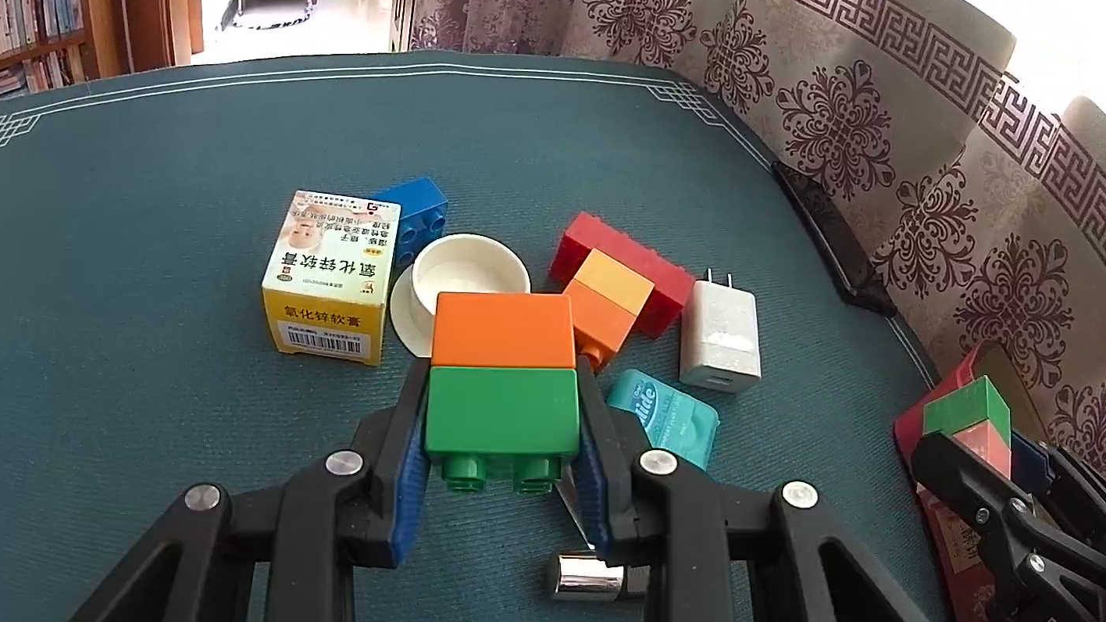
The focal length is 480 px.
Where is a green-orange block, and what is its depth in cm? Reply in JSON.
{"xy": [487, 420], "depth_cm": 9.2}
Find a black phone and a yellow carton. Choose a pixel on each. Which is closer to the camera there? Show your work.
Black phone: pixel (856, 279), depth ≈ 27.9 cm
Yellow carton: pixel (327, 275), depth ≈ 15.8 cm
Depths: 15.8 < 27.9
Answer: yellow carton
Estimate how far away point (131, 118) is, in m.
0.274
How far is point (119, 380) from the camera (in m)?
0.150
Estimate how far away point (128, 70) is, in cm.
106.5
